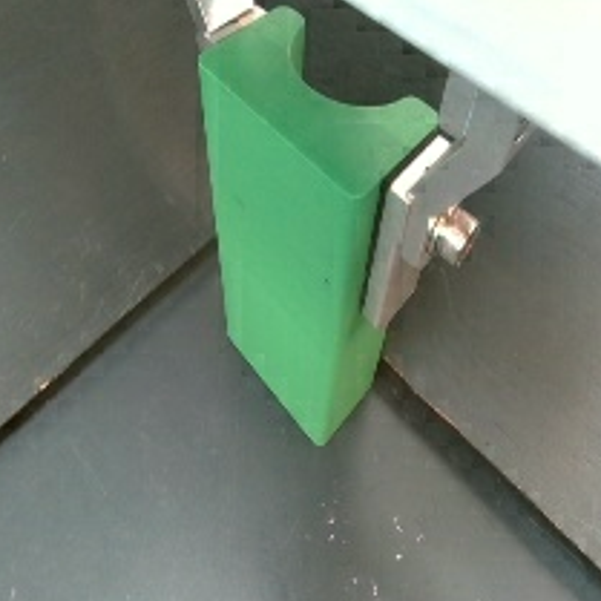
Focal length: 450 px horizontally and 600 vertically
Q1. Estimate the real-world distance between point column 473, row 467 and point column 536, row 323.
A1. 1.9 inches

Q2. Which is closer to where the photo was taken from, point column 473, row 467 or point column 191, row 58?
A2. point column 473, row 467

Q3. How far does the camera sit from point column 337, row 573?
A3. 6.2 inches

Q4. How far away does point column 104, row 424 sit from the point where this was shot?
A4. 7.1 inches

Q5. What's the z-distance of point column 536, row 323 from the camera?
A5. 6.5 inches

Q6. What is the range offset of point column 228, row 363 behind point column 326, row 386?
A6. 1.3 inches

